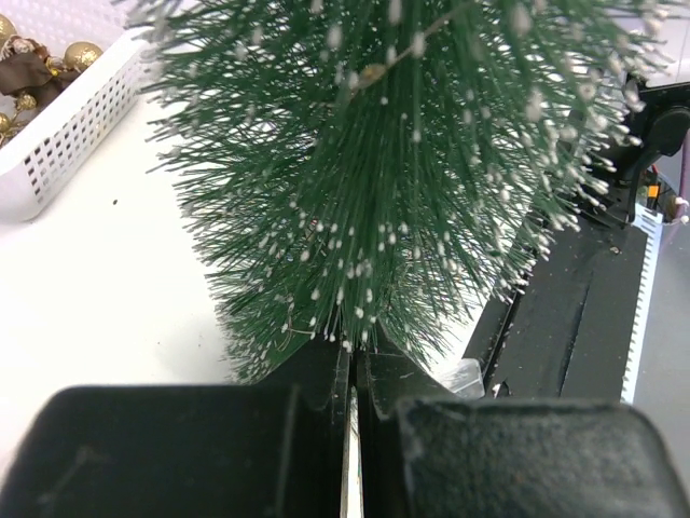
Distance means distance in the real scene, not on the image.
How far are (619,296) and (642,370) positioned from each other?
3.04 inches

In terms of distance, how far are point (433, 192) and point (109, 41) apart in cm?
54.2

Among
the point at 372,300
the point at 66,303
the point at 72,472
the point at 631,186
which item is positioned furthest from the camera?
the point at 631,186

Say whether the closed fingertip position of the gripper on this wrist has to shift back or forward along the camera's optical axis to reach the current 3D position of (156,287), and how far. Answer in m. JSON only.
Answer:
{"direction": "forward", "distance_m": 0.198}

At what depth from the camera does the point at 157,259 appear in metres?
0.36

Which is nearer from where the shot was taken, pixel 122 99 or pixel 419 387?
pixel 419 387

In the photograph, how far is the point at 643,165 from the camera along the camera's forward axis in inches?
18.93

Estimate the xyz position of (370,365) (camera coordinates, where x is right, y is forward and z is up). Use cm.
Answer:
(0.4, 8.9, -2.2)

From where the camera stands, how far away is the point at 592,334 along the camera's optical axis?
407 mm

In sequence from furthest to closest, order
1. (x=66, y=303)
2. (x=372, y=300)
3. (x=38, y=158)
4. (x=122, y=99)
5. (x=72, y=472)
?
(x=122, y=99) > (x=66, y=303) > (x=38, y=158) > (x=372, y=300) > (x=72, y=472)

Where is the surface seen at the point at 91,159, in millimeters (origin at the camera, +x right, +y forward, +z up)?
(-245, 394, 95)

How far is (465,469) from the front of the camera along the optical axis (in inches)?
1.17

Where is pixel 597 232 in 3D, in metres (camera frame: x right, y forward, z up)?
(0.282, 0.476, 0.031)

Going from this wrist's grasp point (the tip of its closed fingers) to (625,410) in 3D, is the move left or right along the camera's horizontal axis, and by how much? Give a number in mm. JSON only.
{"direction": "right", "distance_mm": 21}

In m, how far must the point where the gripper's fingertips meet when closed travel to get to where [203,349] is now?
0.22

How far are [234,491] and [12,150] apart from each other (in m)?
0.33

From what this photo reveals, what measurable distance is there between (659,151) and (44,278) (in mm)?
607

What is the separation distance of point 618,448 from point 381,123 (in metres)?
0.06

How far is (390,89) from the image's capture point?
71mm

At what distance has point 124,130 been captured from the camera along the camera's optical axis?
417 mm

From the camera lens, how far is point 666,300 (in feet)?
1.49

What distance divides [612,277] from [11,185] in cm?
54.6

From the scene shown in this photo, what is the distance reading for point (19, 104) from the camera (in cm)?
35.6

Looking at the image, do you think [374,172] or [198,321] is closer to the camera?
[374,172]

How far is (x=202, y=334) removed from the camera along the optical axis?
33.6 centimetres

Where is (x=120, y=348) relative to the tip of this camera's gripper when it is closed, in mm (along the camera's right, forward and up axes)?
(-176, 169, -48)

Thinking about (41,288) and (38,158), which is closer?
(38,158)
